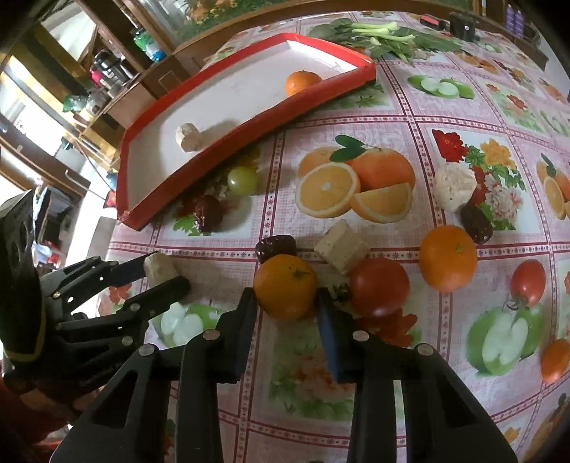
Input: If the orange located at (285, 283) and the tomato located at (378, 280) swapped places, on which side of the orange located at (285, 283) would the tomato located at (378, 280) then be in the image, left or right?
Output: Left
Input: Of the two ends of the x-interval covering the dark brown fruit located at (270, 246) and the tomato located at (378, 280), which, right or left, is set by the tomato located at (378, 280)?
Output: Right
